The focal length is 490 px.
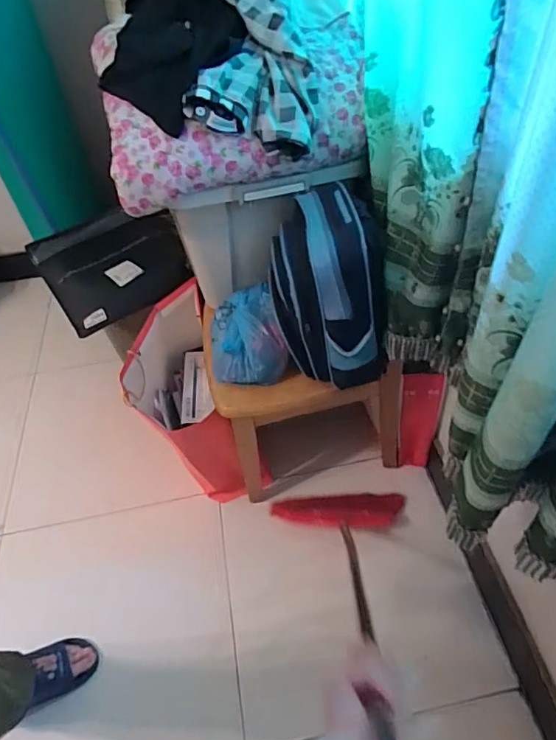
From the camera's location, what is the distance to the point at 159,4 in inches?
36.21

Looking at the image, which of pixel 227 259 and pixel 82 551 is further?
pixel 82 551

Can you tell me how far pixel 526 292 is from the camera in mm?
513

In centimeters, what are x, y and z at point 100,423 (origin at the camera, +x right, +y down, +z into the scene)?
(-63.3, 19.1, 178.2)

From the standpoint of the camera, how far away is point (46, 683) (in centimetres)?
105.1

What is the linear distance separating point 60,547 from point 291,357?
820 millimetres

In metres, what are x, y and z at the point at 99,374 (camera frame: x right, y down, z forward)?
(-0.635, 0.017, 1.778)

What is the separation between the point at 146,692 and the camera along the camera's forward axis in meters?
1.075

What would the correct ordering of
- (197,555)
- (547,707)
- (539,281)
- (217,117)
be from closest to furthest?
(539,281) < (217,117) < (547,707) < (197,555)

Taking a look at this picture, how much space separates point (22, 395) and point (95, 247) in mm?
661

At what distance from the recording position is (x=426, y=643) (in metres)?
1.100

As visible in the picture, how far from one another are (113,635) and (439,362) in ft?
3.130

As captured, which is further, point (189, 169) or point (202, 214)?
point (202, 214)

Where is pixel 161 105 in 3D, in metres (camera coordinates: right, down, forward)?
(-0.193, -0.440, 0.823)

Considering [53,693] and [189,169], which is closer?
[189,169]

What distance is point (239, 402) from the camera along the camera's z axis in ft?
3.379

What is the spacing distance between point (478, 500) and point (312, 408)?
0.474 metres

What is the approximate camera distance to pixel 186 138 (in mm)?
834

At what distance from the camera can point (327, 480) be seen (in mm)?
1370

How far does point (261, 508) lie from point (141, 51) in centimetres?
105.4

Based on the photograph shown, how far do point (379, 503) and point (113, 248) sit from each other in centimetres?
104.8

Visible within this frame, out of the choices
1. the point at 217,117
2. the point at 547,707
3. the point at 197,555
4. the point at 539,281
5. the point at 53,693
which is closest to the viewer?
the point at 539,281

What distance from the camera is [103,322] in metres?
1.245
